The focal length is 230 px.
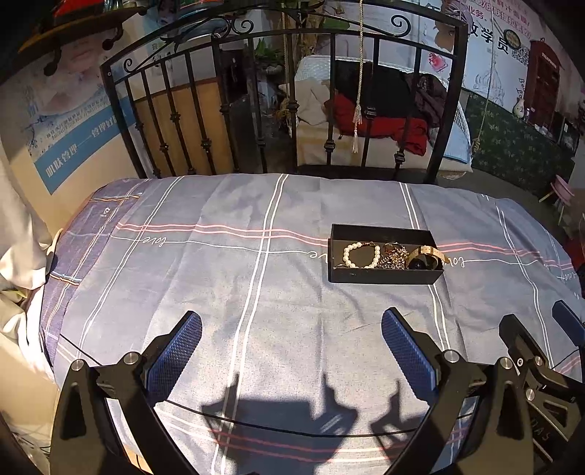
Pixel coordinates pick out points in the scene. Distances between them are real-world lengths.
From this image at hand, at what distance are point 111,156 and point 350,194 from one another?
1.00 metres

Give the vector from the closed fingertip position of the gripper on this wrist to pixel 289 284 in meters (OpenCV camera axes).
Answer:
(-0.004, 0.027, 0.225)

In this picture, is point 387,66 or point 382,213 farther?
point 387,66

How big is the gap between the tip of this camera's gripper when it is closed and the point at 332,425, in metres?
0.21

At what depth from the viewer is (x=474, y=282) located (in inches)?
12.57

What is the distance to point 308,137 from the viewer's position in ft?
3.53

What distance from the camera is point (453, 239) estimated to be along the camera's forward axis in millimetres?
389

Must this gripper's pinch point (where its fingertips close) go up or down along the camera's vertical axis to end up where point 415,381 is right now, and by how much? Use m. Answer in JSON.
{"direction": "down", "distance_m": 0.018}

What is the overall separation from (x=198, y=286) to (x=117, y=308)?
0.18 meters

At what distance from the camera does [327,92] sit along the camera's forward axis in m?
1.15

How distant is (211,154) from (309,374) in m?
0.80

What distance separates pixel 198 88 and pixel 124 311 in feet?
2.28

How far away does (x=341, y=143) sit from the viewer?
104.8 cm

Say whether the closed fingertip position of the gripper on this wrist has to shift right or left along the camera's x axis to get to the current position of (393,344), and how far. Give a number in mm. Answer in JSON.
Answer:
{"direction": "right", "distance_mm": 49}

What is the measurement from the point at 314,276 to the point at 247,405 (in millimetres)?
224

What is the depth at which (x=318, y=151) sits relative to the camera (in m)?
1.09

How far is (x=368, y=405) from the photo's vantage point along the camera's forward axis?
22.1 cm

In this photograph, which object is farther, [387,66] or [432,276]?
[387,66]

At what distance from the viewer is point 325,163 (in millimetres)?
1121

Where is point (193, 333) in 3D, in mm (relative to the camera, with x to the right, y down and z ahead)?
(-49, 44, 99)

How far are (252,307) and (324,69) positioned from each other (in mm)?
1494

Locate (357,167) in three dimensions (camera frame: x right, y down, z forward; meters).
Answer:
(0.351, -0.423, 1.113)

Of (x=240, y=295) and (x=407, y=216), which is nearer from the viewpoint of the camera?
(x=240, y=295)

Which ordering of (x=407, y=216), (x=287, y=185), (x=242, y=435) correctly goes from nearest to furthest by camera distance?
(x=242, y=435)
(x=407, y=216)
(x=287, y=185)

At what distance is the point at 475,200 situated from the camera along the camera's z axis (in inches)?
18.04

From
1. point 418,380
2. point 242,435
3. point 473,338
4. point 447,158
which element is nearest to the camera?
point 418,380

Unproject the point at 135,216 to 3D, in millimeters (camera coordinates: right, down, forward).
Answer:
(-413, -80, 485)
